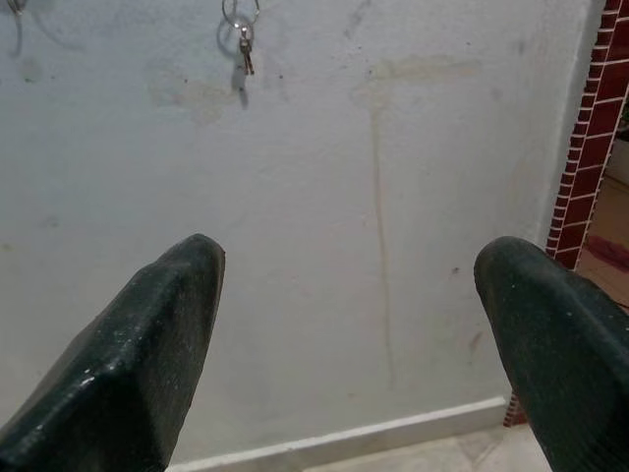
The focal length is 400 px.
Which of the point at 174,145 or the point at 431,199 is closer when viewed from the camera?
the point at 174,145

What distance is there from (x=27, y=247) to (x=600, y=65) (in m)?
0.834

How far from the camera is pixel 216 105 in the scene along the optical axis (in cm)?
51.6

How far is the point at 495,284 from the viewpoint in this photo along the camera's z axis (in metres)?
0.091

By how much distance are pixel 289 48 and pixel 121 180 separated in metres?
0.283

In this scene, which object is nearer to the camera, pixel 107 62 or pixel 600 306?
pixel 600 306

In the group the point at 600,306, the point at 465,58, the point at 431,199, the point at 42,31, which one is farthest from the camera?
the point at 431,199

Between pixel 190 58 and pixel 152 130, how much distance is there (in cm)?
10.4

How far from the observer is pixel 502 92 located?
1.869ft

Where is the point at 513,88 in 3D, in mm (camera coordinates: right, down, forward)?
(290, -204, 568)

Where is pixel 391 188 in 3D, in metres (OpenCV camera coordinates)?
(0.123, -0.065, 0.614)

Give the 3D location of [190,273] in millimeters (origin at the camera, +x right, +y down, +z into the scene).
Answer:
(-24, 9, 78)

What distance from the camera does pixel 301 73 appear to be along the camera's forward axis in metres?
0.516

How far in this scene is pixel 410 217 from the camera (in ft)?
2.110

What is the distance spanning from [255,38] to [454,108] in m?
0.294

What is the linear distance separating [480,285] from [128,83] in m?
0.509

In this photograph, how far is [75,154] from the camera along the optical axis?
20.26 inches

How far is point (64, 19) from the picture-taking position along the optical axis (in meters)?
0.448

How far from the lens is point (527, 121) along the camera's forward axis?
595mm

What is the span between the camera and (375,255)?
2.185ft

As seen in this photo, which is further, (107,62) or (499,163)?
(499,163)

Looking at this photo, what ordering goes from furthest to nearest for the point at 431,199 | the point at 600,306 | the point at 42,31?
1. the point at 431,199
2. the point at 42,31
3. the point at 600,306

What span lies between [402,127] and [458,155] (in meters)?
0.105
